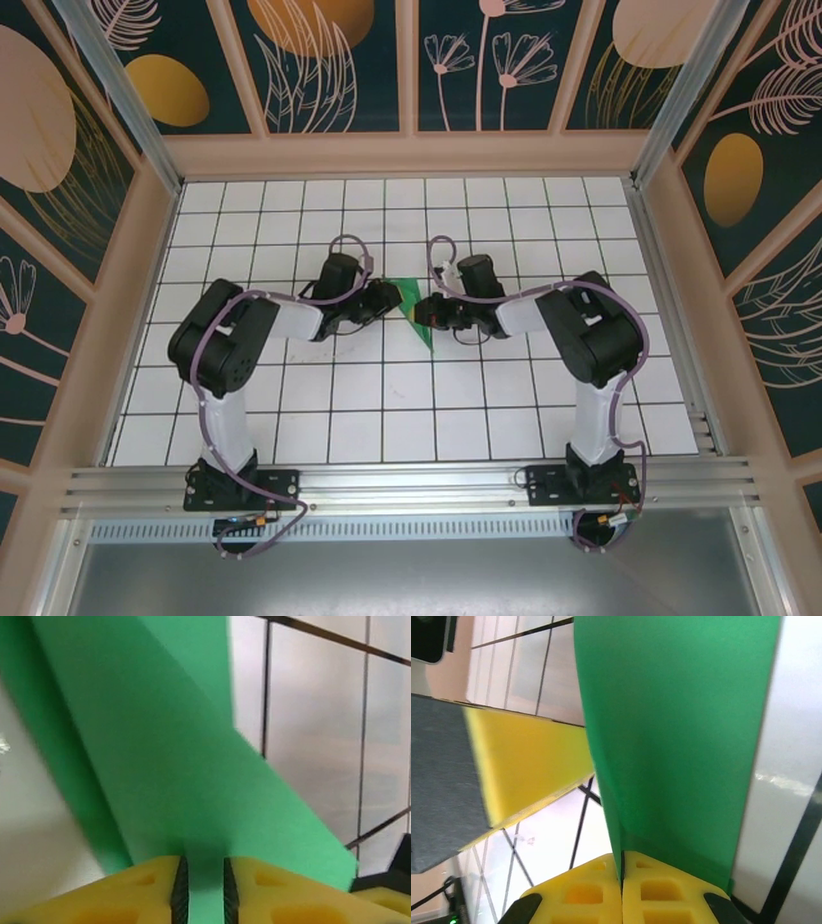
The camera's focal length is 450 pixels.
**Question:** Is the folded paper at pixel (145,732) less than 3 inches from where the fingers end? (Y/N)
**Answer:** Y

